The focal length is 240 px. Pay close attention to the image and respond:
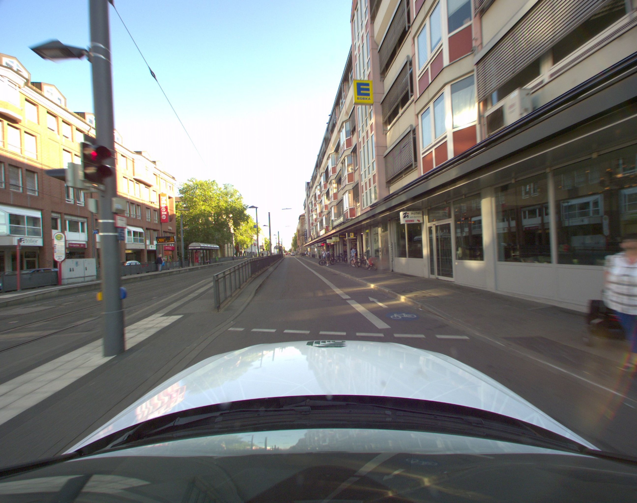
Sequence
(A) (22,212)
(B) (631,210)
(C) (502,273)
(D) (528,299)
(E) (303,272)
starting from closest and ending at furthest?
1. (D) (528,299)
2. (C) (502,273)
3. (B) (631,210)
4. (E) (303,272)
5. (A) (22,212)

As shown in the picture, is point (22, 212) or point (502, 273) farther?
point (22, 212)

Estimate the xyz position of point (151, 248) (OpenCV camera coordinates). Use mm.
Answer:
(-27624, -310, 38371)

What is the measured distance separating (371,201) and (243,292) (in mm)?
9317

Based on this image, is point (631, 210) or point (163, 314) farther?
point (631, 210)

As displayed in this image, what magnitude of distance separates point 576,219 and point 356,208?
514 inches

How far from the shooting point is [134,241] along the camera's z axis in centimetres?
3330

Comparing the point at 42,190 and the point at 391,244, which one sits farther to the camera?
the point at 42,190

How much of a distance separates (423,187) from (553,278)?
425 centimetres

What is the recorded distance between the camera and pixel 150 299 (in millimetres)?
9174

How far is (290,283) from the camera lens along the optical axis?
466 inches

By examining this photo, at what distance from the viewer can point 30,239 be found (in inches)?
775

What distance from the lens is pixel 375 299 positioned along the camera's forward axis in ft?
24.7

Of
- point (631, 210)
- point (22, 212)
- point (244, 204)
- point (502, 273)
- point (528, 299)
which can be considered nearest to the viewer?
point (528, 299)

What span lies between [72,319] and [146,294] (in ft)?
12.8

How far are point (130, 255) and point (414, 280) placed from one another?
44545mm

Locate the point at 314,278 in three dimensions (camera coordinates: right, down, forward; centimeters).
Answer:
(-50, 159, 1337)

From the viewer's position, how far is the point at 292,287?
34.5ft

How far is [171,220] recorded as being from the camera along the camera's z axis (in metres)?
45.8

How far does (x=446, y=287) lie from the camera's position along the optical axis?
7928mm

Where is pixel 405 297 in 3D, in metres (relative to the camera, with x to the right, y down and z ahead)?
(2.44, 1.38, 7.07)

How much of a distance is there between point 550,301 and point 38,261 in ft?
129

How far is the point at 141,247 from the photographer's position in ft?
114
